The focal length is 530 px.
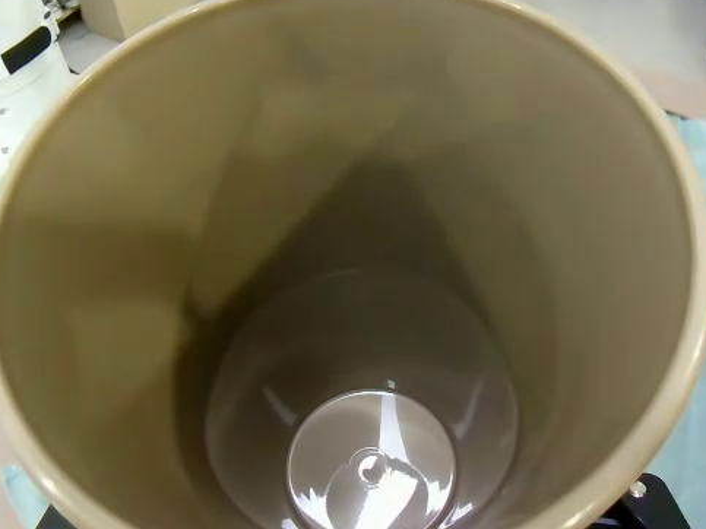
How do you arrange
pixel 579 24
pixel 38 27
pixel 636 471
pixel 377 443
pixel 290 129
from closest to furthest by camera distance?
pixel 636 471 → pixel 290 129 → pixel 377 443 → pixel 38 27 → pixel 579 24

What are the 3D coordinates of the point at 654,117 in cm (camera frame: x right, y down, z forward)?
(5.2, -2.5, 7.9)

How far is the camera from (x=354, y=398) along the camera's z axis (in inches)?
6.19

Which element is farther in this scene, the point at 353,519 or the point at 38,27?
the point at 38,27

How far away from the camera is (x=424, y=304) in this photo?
0.153m

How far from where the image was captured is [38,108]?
0.444m

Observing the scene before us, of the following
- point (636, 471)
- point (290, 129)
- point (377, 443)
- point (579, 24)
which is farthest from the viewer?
point (579, 24)

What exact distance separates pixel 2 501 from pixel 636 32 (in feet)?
9.014

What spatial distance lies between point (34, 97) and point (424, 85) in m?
0.473

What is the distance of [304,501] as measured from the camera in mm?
144

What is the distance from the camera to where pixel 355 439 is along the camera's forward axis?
15.2 centimetres

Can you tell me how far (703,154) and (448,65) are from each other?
305mm

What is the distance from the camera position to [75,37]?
240.5cm

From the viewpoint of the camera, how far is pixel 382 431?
152mm

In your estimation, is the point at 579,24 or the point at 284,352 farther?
the point at 579,24

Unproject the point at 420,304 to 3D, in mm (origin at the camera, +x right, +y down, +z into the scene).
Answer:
(20, 12, 153)

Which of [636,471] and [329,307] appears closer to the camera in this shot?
[636,471]

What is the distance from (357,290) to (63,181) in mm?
88

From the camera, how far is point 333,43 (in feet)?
0.367

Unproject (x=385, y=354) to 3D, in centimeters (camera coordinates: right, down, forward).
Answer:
(1.0, 2.7, 15.7)

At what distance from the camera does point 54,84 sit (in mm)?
455

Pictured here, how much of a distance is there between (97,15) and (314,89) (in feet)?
9.181

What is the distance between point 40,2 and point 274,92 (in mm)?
462
